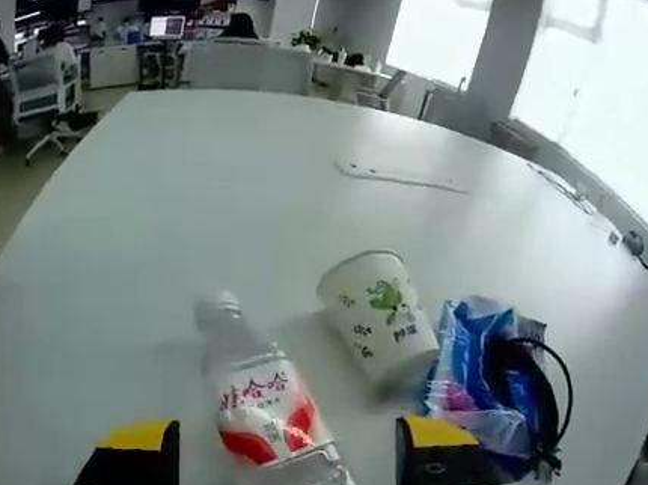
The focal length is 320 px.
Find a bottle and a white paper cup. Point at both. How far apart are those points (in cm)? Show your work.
Bottle: pixel (276, 437), depth: about 12.5 cm
White paper cup: pixel (366, 294), depth: about 20.0 cm
Gap in the image plane: about 8.1 cm
Depth gap = 20.0 - 12.5 = 7.5 cm
Total distance = sqrt(gap in the image plane^2 + depth gap^2) = sqrt(8.1^2 + 7.5^2) = 11.0 cm
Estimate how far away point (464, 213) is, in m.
0.47
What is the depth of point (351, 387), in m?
0.21
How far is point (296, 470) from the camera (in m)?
0.12
